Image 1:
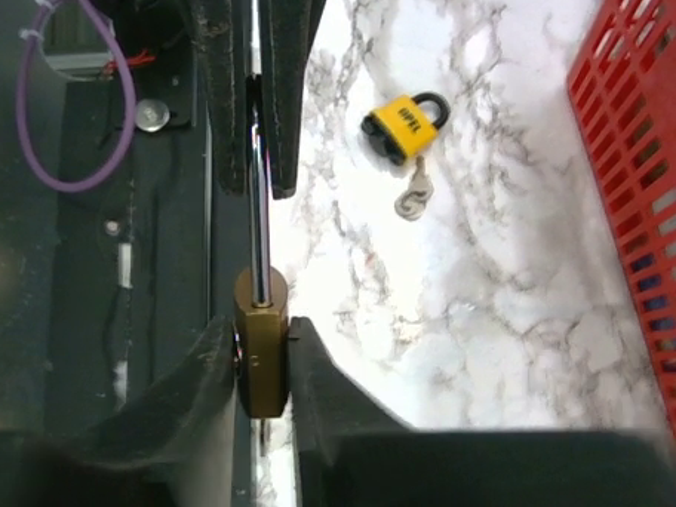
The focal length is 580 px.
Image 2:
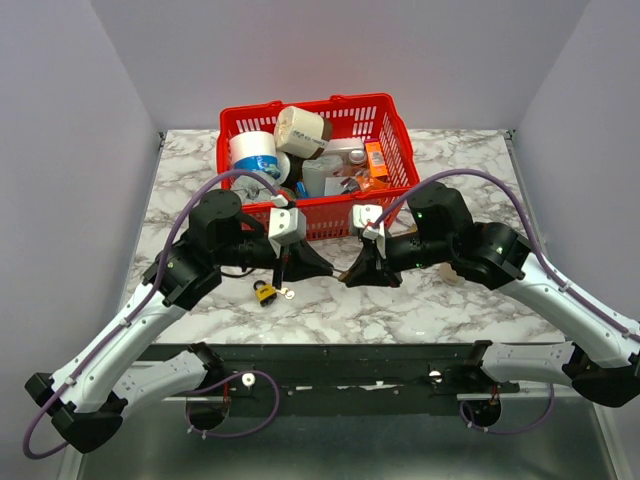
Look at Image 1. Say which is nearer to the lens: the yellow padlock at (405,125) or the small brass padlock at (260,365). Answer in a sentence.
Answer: Looking at the yellow padlock at (405,125) and the small brass padlock at (260,365), what sits nearer the lens is the small brass padlock.
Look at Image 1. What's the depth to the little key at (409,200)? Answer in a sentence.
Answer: Relative to the camera, the little key at (409,200) sits at a depth of 472 mm.
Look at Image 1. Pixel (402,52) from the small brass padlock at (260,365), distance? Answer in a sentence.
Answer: Pixel (402,52) and the small brass padlock at (260,365) sit about 433 mm from each other.
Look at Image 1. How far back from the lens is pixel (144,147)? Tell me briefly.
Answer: The camera sees pixel (144,147) at a depth of 477 mm.
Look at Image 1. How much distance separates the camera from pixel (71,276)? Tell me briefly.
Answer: Measured from the camera, pixel (71,276) is 449 mm away.
